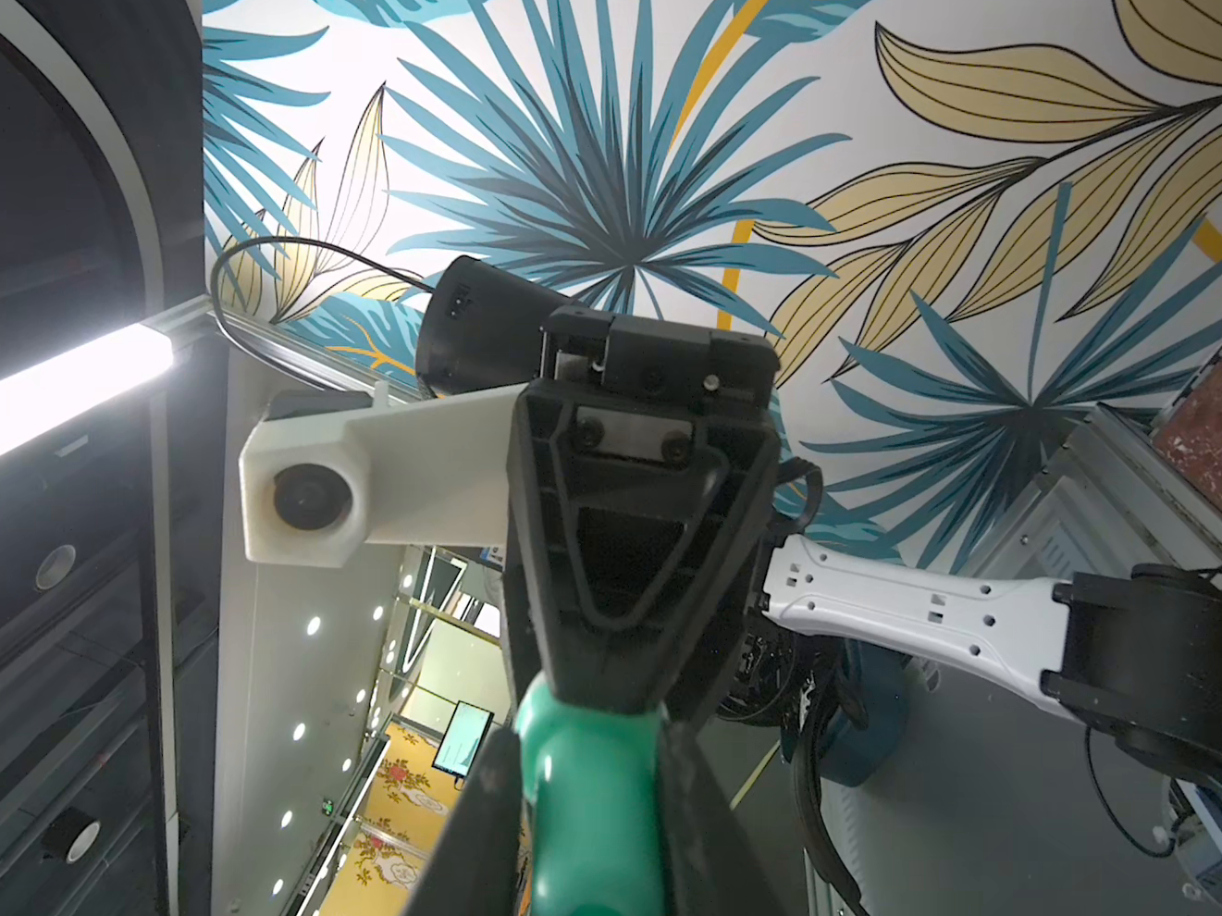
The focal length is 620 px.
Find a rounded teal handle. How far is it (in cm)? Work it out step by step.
Pixel: (592, 835)
Edge pixels: (530, 820), (658, 819)
Size in the image = √((658 − 530)² + (820 − 819)²) = 128 px
Actual size ≈ 1.6 cm
Depth = focal length × actual size / size in the image = 620 × 1.6 / 128 = 7.8 cm
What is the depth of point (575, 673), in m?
0.10
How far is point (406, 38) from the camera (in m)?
0.57
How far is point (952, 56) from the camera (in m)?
0.50
